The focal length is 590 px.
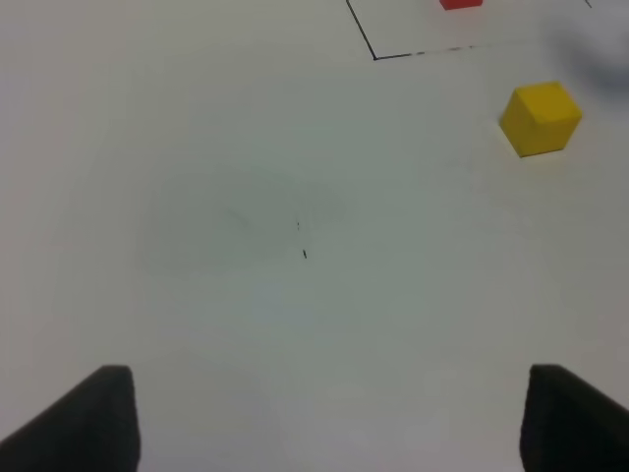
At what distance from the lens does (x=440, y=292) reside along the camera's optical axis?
1.305 ft

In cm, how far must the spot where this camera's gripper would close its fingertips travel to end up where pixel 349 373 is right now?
24.4

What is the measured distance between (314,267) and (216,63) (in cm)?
22.2

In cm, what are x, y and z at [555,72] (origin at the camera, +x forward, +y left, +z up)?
(53.5, -21.0, 14.9)

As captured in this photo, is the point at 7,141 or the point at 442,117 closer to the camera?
the point at 7,141

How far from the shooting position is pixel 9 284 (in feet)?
1.254

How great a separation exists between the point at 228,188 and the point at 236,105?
8.7cm

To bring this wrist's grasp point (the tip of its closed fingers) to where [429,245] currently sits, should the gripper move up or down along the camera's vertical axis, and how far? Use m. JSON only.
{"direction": "up", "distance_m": 0.026}

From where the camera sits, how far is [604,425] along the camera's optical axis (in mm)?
95

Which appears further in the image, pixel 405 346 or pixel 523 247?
pixel 523 247

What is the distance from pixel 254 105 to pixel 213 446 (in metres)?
0.274

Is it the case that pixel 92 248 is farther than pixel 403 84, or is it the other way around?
pixel 403 84

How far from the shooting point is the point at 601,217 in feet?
1.453

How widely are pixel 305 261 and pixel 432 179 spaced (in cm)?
12.4

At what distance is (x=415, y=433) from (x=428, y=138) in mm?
238

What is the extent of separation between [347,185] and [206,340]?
0.518 ft

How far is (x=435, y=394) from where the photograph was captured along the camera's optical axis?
0.357 meters

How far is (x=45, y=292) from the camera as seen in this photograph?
38.1 centimetres

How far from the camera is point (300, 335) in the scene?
0.374 meters

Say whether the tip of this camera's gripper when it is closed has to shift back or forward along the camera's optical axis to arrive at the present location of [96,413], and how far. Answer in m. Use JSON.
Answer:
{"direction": "back", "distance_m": 0.023}

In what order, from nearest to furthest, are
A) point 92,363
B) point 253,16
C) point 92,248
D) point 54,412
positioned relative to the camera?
1. point 54,412
2. point 92,363
3. point 92,248
4. point 253,16

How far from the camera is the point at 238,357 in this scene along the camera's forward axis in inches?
14.31

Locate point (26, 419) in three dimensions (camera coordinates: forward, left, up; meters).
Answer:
(0.334, 0.163, -0.100)

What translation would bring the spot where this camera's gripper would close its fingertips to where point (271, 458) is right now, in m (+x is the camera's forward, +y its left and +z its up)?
(0.207, 0.030, -0.090)

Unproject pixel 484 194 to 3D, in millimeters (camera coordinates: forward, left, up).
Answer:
(449, -123, 34)

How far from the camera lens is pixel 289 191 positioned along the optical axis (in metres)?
0.440

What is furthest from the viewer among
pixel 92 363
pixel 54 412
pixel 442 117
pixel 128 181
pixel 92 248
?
pixel 442 117
